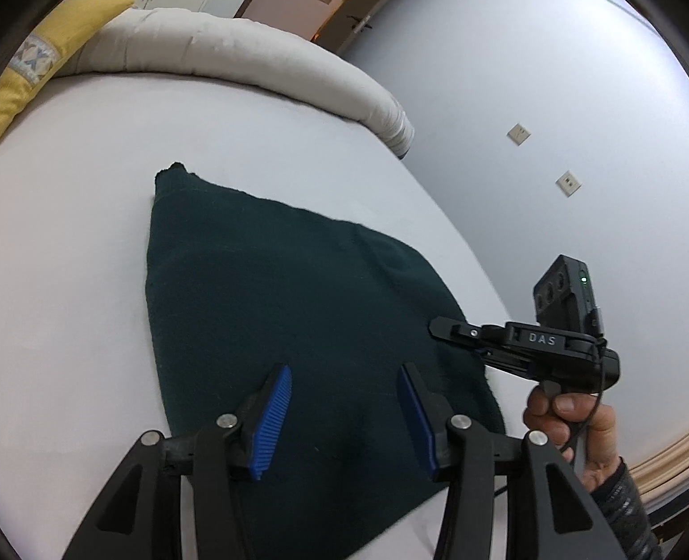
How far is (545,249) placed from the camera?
0.912 metres

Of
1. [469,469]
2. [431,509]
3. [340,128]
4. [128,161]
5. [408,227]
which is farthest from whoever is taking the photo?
[340,128]

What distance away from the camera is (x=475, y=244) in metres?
1.144

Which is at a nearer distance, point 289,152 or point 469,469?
point 469,469

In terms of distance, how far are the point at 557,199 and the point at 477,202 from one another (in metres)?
0.383

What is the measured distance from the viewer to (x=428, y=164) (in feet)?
4.177

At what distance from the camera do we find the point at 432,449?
63mm

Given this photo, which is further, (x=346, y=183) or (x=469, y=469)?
(x=346, y=183)

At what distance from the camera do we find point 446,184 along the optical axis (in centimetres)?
121.9

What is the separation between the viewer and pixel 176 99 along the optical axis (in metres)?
0.307

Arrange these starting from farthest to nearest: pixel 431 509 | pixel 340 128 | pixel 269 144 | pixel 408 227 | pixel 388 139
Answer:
pixel 388 139 > pixel 340 128 > pixel 408 227 > pixel 269 144 > pixel 431 509

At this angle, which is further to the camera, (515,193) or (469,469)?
(515,193)

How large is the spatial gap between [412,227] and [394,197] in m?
0.071

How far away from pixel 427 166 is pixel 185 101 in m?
1.219

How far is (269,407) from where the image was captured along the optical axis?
0.253ft

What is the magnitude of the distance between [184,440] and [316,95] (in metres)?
0.666

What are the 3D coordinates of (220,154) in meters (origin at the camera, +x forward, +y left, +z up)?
(0.282, 0.149, 0.155)

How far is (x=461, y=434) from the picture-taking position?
0.212ft

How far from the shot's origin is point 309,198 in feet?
1.045

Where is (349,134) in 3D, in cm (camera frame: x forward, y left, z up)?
(54.2, -1.2, 32.3)

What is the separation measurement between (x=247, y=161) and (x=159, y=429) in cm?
29.9

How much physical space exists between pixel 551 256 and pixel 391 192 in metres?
0.891

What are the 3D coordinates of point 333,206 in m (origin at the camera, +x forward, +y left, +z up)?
(0.333, 0.014, 0.092)
